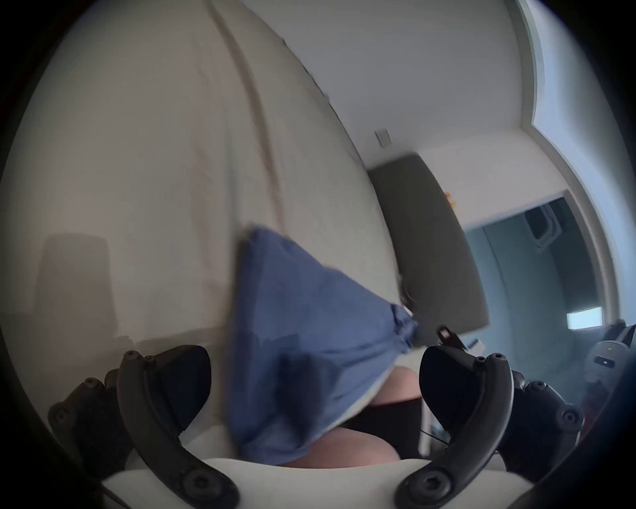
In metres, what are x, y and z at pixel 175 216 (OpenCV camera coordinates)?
(-0.080, -0.021, 0.084)

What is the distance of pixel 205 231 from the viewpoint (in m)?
0.102

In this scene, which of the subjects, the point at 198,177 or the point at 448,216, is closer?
the point at 198,177

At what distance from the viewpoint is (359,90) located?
93.8 centimetres

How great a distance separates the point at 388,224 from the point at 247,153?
49.02 inches

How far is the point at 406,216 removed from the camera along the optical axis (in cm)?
120.5

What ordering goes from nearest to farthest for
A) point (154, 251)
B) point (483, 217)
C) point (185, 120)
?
point (154, 251) < point (185, 120) < point (483, 217)

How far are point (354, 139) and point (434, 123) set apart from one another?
71.7 cm

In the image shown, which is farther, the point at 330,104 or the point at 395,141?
the point at 395,141

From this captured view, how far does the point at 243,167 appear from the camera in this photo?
0.489 ft

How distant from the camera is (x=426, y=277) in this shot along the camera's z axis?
99.8cm

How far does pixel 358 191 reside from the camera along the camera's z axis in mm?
685

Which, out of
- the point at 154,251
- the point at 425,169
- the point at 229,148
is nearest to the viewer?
the point at 154,251

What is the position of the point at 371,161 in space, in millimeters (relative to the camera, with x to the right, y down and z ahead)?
(469, -828, 1493)

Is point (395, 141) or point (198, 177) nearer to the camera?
point (198, 177)

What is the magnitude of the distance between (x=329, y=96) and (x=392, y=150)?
713 millimetres

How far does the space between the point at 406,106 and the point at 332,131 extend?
34.94 inches

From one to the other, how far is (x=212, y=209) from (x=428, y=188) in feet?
4.789

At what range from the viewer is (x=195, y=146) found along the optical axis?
0.335ft

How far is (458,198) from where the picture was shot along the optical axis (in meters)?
1.088

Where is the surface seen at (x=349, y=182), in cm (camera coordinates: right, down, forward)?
(10.1, -23.9, 58.3)

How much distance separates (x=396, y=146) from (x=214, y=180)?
168.6 centimetres

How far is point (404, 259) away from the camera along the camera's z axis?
1.113 m
